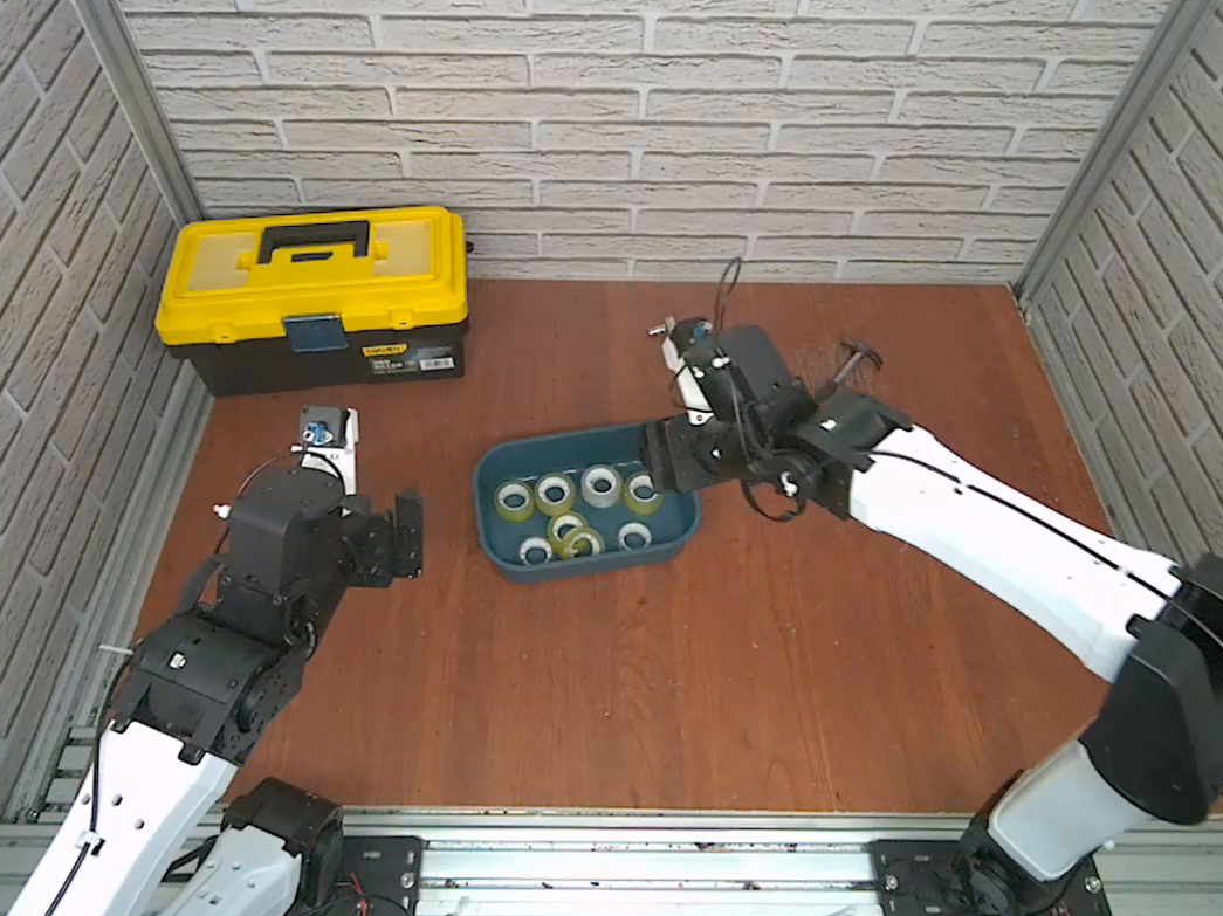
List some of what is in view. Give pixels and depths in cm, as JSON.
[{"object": "yellow black toolbox", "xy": [262, 301], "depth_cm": 98.8}]
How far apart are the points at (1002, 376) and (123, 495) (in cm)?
113.4
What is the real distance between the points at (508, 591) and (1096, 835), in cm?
56.6
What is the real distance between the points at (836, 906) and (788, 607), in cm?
27.8
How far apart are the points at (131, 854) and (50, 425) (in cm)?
57.4
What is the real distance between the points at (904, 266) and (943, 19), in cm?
38.9
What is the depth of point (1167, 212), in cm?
98.6
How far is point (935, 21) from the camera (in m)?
0.963
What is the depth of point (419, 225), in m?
1.062
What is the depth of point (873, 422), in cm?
58.5
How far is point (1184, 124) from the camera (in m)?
0.958
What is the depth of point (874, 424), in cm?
58.2
